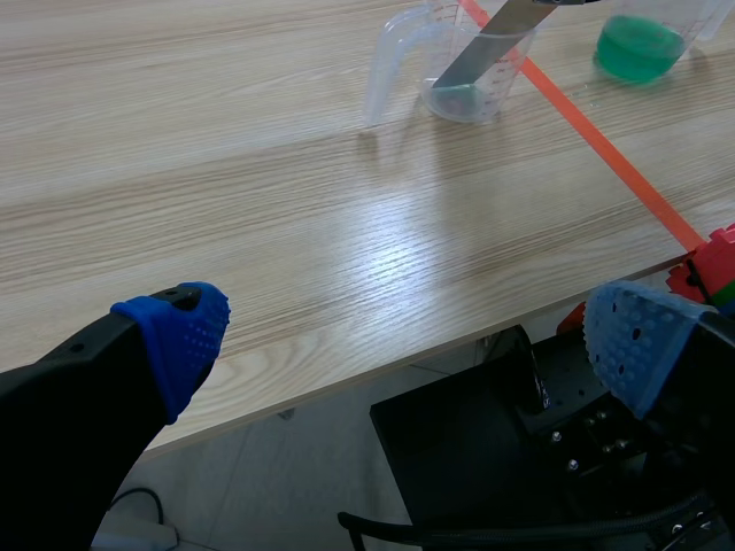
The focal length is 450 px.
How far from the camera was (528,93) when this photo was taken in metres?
0.417

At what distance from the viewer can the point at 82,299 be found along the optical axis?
0.911ft

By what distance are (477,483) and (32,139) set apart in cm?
49.7

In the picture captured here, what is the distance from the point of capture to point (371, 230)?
321mm

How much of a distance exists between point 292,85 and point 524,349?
13.90 inches

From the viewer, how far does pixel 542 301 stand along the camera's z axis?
300 millimetres

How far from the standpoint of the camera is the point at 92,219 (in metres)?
0.310

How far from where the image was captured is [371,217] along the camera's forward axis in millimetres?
327

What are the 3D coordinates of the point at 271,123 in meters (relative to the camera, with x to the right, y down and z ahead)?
(-0.083, -0.134, 0.374)

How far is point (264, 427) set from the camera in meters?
0.909

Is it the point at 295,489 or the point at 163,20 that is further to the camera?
the point at 295,489

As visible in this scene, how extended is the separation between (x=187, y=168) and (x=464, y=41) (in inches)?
8.77

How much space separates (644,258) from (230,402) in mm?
299

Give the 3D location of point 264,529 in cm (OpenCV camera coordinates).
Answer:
(-19.4, 44.7, 81.7)

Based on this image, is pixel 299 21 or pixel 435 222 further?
pixel 299 21

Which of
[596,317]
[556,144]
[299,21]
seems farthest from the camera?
[299,21]

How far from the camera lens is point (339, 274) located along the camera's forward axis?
11.80 inches
